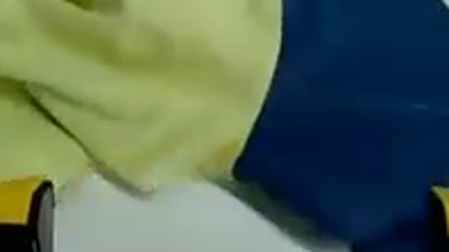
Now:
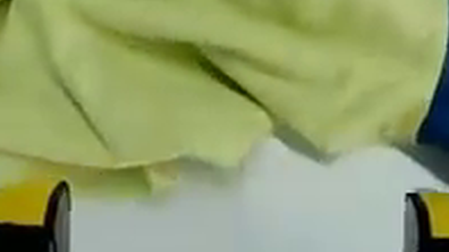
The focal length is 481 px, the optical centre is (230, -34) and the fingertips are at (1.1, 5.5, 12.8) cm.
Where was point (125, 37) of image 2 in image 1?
out of view
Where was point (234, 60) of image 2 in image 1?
[54, 96]
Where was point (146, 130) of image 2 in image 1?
out of view
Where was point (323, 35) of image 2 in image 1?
[136, 69]
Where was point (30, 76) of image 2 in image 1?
out of view
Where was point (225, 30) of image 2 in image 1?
[46, 66]
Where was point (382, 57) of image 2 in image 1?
[198, 91]
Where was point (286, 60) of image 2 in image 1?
[100, 96]
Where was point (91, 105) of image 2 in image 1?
out of view
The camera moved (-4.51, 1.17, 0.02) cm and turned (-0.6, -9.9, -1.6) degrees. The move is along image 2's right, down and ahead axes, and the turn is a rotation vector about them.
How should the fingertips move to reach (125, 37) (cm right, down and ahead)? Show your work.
Same point in image 1: out of view, so can't triangulate
Estimated depth ≈ 21.4 cm
Right of the camera = (x - centre x) * depth / focal length = (125 - 230) * 21.4 / 481 = -4.7 cm
Down from the camera = (y - centre y) * depth / focal length = (37 - (-34)) * 21.4 / 481 = 3.2 cm
Offset = (right, down, depth) - fingertips = (-4.7, 3.2, 21.4) - (1.1, 5.5, 12.8) = (-5.8, -2.3, 8.6) cm
Between the fingers? no
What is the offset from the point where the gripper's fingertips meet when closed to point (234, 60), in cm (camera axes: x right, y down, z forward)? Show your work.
Same point in image 1: (54, 96)
Lens distortion: too large to triangulate
Estimated depth ≈ 19.9 cm
Right of the camera = (x - centre x) * depth / focal length = (234 - 230) * 19.9 / 481 = 0.2 cm
Down from the camera = (y - centre y) * depth / focal length = (60 - (-34)) * 19.9 / 481 = 3.9 cm
Offset = (right, down, depth) - fingertips = (0.2, 3.9, 19.9) - (1.1, 5.5, 12.8) = (-0.9, -1.6, 7.1) cm
Between the fingers? no
